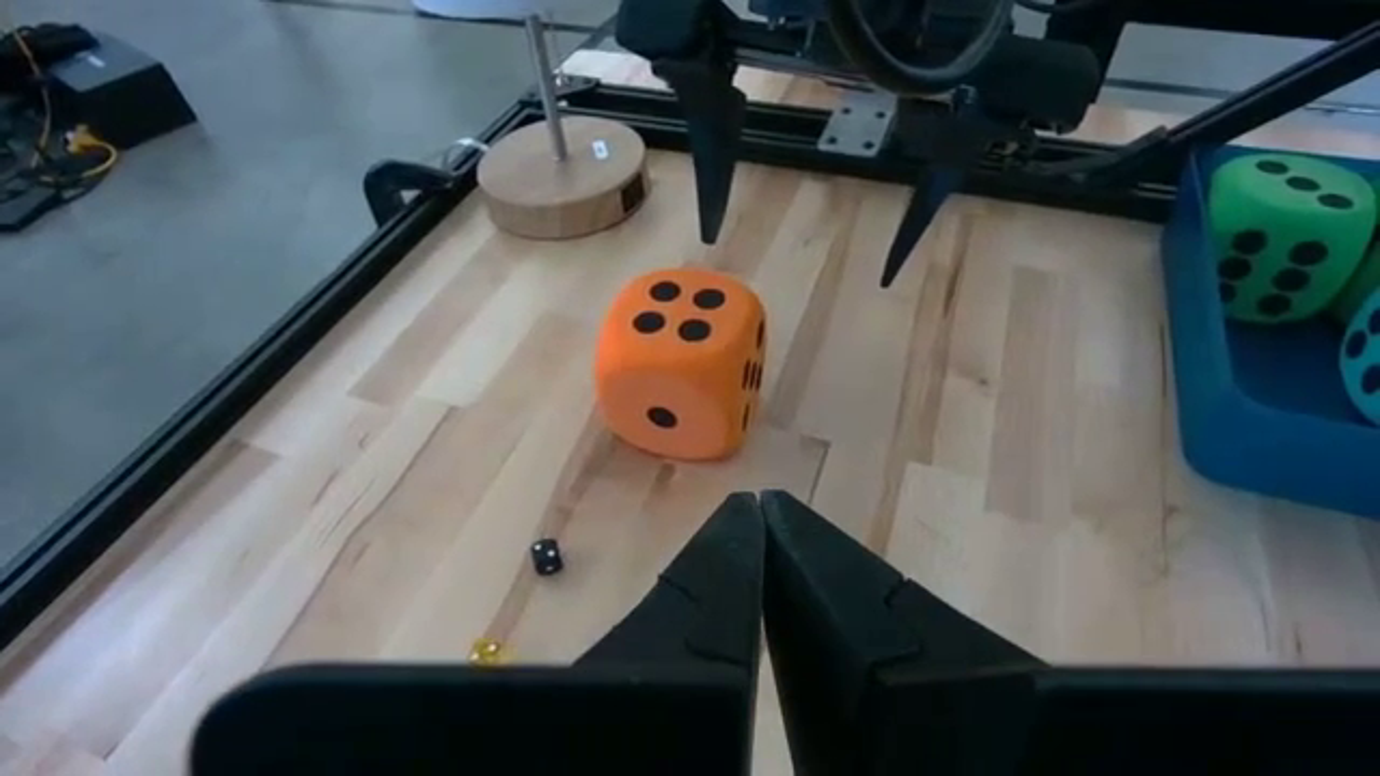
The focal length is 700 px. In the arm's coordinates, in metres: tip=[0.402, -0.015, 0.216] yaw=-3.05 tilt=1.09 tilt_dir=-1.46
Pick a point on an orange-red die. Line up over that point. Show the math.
Orange-red die: at (682, 337)
Going straight down, the gripper lands: below the picture
Gap right in the picture ~ -0.025 m
Gap up in the picture ~ 0.203 m
Picture right, in the arm's axes = (cos(yaw), sin(yaw)) = (cos(-3.05), sin(-3.05)) = (-0.996, -0.091)
Picture up, in the arm's axes = (-sin(yaw), cos(yaw)) = (0.091, -0.996)
Move = gap right * picture right + gap up * picture up = -0.025 * (-0.996, -0.091) + 0.203 * (0.091, -0.996) = (0.043, -0.200) m
Goal = tip + move = (0.402, -0.015) + (0.043, -0.200) = (0.445, -0.215) m
Distance to move = sqrt(0.043**2 + (-0.200)**2) = 0.205 m
Lined up already (within 0.02 m)? 0.205 >= 0.02, so no
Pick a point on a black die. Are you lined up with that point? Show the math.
Black die: at (548, 561)
Going straight down, the gripper lands: below the picture
Gap right in the picture ~ -0.097 m
Gap up in the picture ~ 0.118 m
Picture right, in the arm's axes = (cos(yaw), sin(yaw)) = (cos(-3.05), sin(-3.05)) = (-0.996, -0.091)
Picture up, in the arm's axes = (-sin(yaw), cos(yaw)) = (0.091, -0.996)
Move = gap right * picture right + gap up * picture up = -0.097 * (-0.996, -0.091) + 0.118 * (0.091, -0.996) = (0.107, -0.109) m
Goal = tip + move = (0.402, -0.015) + (0.107, -0.109) = (0.509, -0.124) m
Distance to move = sqrt(0.107**2 + (-0.109)**2) = 0.153 m
Lined up (within 0.02 m)? 0.153 >= 0.02, so no
